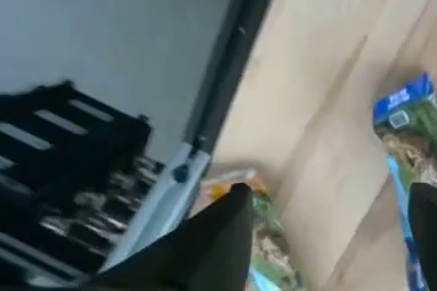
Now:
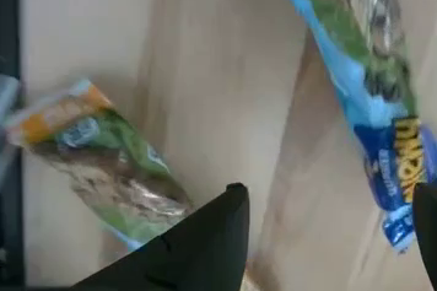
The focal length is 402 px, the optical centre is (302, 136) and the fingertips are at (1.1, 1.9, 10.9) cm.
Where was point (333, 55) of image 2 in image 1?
[402, 195]
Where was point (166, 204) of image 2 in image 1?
[278, 253]
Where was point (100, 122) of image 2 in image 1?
[257, 199]
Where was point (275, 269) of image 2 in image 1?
out of view
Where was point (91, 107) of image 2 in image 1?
[253, 188]
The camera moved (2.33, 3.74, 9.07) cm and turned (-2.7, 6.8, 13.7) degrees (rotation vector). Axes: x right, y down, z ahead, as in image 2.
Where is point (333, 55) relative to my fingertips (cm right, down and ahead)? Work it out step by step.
In image 1: (402, 195)
Lens distortion: small
Corrected for the turn = (402, 195) rotated by (2.7, -6.8, -13.7) degrees = (361, 156)
Disparity in y = 156 - 55 = 101 px
Pixels from centre = 156 - 136 = 20 px
Depth = (focal length * move down - pixels from centre * move ahead) / disparity = (402 * 3.74 - 20 * 9.07) / 101 = (1503.48 - 181.4) / 101 = 1322.08 / 101 = 13.1 cm
Right of the camera = (x - centre x) * depth / focal length = (333 - 302) * 13.1 / 402 = 1.0 cm
Down from the camera = (y - centre y) * depth / focal length = (55 - 136) * 13.1 / 402 = -2.6 cm
From the fingertips = (right, down, depth) - fingertips = (1.0, -2.6, 13.1) - (1.1, 1.9, 10.9) = (-0.1, -4.5, 2.2) cm
Would the fingertips close on that exact spot? no
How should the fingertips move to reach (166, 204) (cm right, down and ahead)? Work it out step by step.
In image 1: (278, 253)
Lens distortion: small
Corrected for the turn = (278, 253) rotated by (2.7, -6.8, -13.7) degrees = (257, 242)
Disparity in x = 257 - 166 = 91 px
Pixels from centre = 257 - 302 = -45 px
Depth = (focal length * move right - pixels from centre * move ahead) / disparity = (402 * 2.33 - (-45) * 9.07) / 91 = (936.66 - (-408.15)) / 91 = 1344.81 / 91 = 14.8 cm
Right of the camera = (x - centre x) * depth / focal length = (166 - 302) * 14.8 / 402 = -5.0 cm
Down from the camera = (y - centre y) * depth / focal length = (204 - 136) * 14.8 / 402 = 2.5 cm
From the fingertips = (right, down, depth) - fingertips = (-5.0, 2.5, 14.8) - (1.1, 1.9, 10.9) = (-6.1, 0.6, 3.9) cm
Would the fingertips close on that exact spot? no
